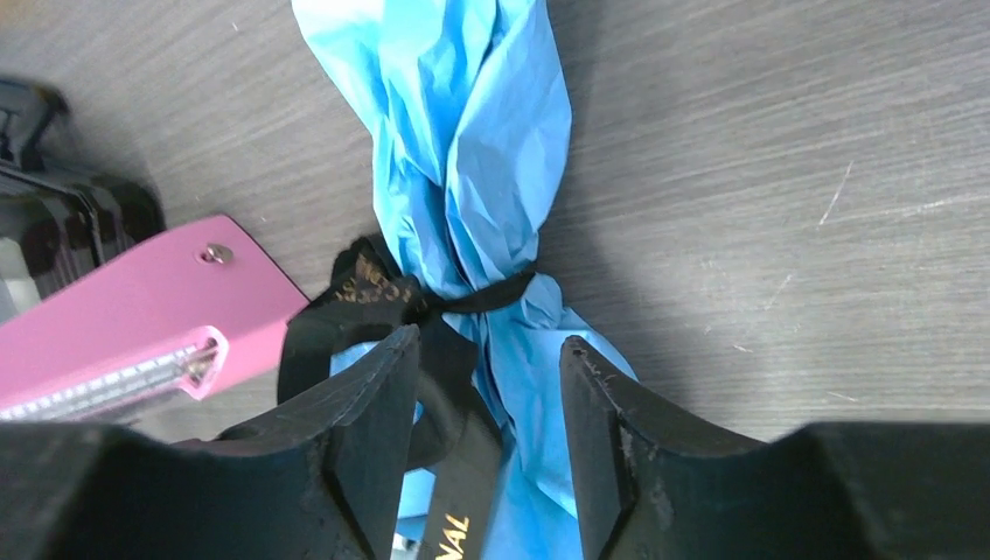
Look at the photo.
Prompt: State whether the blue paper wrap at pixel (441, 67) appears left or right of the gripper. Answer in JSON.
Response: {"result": "left"}

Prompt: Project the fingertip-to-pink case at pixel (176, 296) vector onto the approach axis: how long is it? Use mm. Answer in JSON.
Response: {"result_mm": 111}

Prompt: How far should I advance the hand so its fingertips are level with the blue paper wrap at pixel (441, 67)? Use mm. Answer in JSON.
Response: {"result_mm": 93}

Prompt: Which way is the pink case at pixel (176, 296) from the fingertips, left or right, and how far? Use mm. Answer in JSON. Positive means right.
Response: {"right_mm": -201}

